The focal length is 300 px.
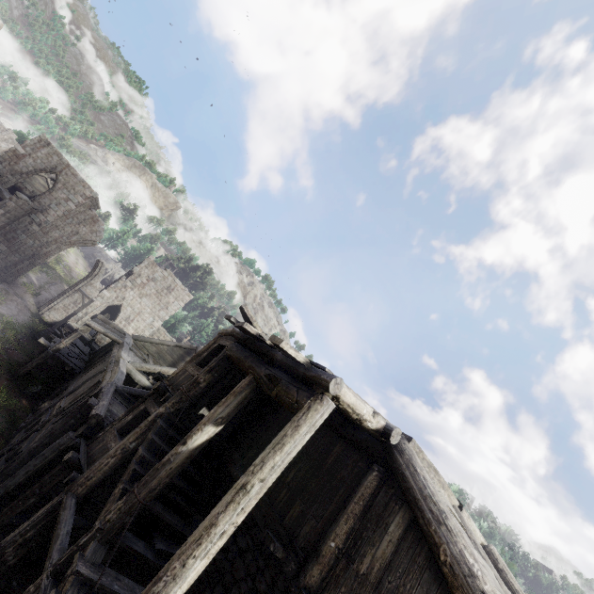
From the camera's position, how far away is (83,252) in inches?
2939

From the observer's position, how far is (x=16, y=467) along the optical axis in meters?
10.2

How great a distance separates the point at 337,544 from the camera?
5.17 metres

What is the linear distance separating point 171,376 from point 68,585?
5.77 meters

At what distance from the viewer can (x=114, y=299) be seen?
29.9 metres

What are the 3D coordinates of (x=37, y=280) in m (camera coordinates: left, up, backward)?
(27.46, 1.64, -31.96)

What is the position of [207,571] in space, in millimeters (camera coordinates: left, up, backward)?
(1824, -5613, -6132)

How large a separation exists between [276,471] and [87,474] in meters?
5.69

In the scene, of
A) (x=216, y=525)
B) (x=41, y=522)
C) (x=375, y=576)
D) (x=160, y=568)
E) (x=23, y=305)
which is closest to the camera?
(x=216, y=525)

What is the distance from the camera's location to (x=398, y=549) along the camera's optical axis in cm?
475

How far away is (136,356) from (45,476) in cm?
1195

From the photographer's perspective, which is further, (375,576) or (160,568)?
(160,568)

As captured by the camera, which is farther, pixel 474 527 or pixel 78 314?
pixel 78 314

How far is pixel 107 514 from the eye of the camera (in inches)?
221

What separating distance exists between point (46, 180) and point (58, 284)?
12224 millimetres

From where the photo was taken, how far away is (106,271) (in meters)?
62.5

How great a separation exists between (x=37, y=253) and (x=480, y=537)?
3491 cm

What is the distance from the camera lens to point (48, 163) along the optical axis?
26.4m

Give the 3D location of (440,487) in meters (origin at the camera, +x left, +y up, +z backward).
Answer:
(-3.14, -4.18, -6.58)

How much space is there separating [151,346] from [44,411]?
10.8 metres

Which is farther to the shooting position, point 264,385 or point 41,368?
point 41,368

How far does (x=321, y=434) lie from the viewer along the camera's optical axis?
7.39 metres

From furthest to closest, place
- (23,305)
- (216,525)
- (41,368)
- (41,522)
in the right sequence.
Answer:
(23,305) > (41,368) > (41,522) > (216,525)
